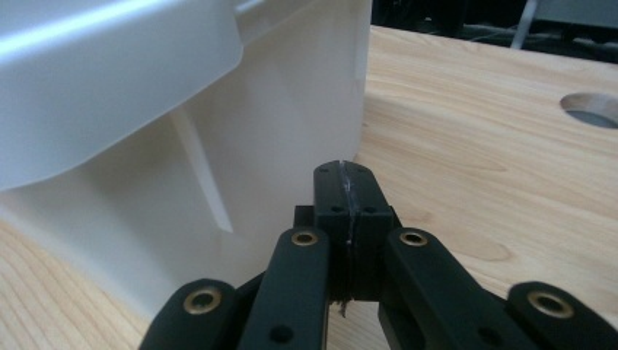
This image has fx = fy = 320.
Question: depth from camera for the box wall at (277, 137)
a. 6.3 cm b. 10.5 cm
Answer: b

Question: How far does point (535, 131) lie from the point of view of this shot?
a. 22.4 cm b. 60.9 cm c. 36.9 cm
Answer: a

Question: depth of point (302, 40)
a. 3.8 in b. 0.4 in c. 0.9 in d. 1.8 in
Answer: a

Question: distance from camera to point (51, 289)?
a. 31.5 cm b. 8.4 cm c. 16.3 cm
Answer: c

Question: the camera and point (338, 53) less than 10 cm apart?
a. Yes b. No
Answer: b

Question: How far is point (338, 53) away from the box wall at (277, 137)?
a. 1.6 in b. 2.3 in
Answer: b

